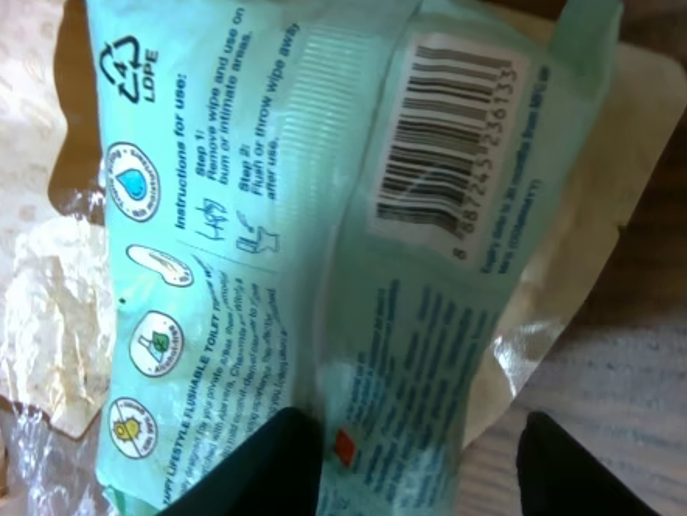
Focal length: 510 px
If the pale green packet at (x=491, y=101) and the mint-green packet at (x=345, y=126) were swept rightward together in the camera's view, which of the pale green packet at (x=491, y=101) or the mint-green packet at (x=345, y=126) would be at the back, liable to be bumped from behind?
Answer: The mint-green packet
Seen from the camera, in which direction would pushing the mint-green packet at (x=345, y=126) sideways never bring it nearer to the pale green packet at (x=491, y=101): left or right?
Answer: Left
